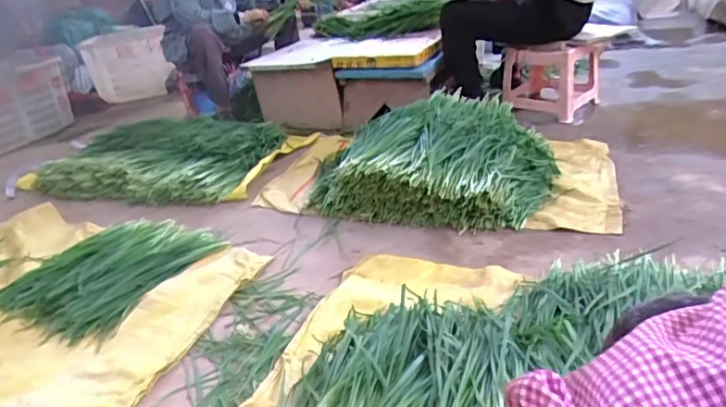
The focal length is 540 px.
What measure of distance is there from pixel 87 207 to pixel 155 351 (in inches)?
32.72

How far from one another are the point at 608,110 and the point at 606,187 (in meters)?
0.703

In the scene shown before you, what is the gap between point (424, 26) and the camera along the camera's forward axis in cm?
189.4

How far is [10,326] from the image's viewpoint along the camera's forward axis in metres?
1.135

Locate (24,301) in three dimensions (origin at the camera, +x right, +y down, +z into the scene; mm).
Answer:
(-748, 216, 1185)

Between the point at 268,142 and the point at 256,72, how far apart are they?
33.2 centimetres

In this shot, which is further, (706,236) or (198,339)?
(706,236)

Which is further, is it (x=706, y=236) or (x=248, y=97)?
(x=248, y=97)

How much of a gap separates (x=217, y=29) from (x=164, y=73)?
2.548 ft

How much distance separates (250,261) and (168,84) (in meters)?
1.351

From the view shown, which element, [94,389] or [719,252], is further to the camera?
[719,252]

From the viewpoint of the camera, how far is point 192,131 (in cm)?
178.2

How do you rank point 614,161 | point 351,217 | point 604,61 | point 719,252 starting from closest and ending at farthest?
1. point 719,252
2. point 351,217
3. point 614,161
4. point 604,61

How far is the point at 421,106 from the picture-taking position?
151.3cm

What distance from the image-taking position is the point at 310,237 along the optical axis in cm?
135.7

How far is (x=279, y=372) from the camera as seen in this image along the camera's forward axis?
960mm

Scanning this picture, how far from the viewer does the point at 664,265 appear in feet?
3.193

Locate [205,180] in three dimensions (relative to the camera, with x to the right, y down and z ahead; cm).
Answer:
(-45.8, -6.6, 155.5)

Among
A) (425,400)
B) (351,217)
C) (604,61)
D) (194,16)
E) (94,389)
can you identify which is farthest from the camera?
(604,61)

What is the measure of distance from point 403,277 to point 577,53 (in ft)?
3.734

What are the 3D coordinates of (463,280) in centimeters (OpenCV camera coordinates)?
(21.1, 16.3, 112.7)

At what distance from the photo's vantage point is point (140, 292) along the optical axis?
1.183m

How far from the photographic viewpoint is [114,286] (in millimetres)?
1182
